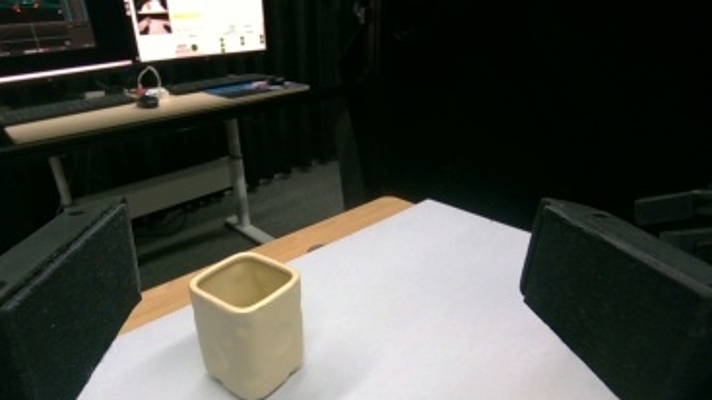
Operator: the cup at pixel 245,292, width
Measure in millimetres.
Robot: around 95 mm
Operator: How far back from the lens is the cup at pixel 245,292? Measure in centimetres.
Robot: around 42.7 cm
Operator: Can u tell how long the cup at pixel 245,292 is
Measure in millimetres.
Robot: around 135 mm
